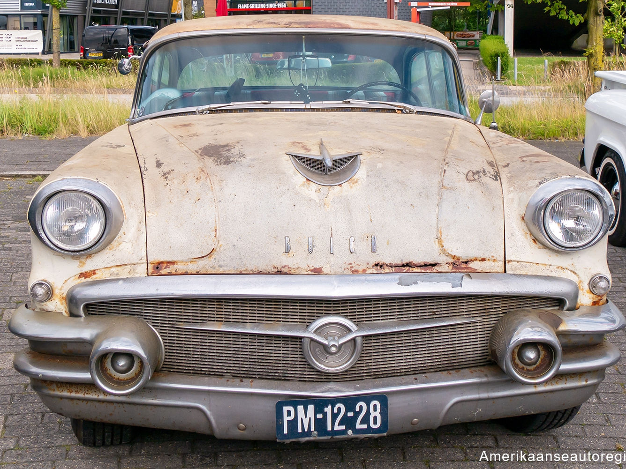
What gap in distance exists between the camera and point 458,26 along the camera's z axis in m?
32.7

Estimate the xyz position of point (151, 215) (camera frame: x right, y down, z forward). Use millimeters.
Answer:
(-567, -67, 2409)

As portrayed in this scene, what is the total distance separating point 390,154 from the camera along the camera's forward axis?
261cm

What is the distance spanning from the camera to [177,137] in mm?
2913

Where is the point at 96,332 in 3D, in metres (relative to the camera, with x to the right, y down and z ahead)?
(-0.70, 0.32, 2.22)

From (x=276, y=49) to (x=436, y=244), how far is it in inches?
67.0

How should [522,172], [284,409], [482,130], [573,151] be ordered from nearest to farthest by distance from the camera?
[284,409]
[522,172]
[482,130]
[573,151]

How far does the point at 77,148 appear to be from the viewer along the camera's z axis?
342 inches

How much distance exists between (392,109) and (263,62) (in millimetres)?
756

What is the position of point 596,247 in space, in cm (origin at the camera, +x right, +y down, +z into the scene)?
(102, 5, 246)

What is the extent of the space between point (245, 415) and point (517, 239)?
3.67ft

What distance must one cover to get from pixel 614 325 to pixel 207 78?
2.31 meters

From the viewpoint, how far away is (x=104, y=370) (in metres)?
2.21

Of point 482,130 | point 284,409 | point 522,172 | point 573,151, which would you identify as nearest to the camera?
point 284,409

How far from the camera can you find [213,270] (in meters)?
2.30

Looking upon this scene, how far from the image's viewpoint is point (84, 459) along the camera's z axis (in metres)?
2.64

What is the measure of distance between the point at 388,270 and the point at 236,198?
23.4 inches

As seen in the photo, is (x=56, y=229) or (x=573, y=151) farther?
(x=573, y=151)

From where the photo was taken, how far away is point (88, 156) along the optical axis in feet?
8.80

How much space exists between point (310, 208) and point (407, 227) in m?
0.34

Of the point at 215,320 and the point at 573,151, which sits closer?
the point at 215,320

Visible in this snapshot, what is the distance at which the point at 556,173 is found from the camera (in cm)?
250

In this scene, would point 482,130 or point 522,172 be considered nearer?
point 522,172
